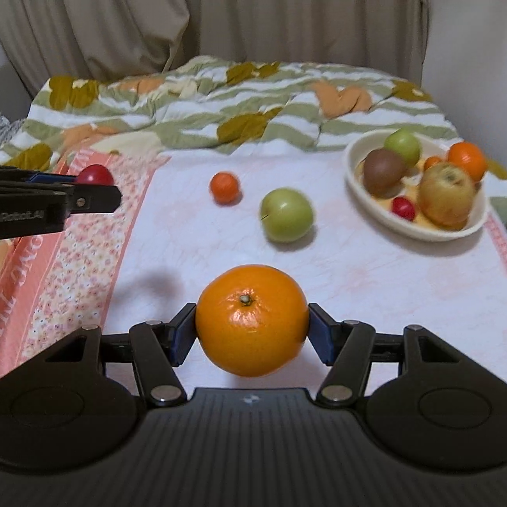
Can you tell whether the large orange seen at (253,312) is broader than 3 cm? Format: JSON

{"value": true}

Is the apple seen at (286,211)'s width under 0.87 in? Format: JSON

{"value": false}

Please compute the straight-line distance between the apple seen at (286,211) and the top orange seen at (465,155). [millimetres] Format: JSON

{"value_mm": 249}

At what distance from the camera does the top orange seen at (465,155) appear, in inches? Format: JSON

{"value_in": 11.0}

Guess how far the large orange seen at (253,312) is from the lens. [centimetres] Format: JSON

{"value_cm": 11.5}

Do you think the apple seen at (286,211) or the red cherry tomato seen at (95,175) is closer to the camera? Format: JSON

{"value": "red cherry tomato"}

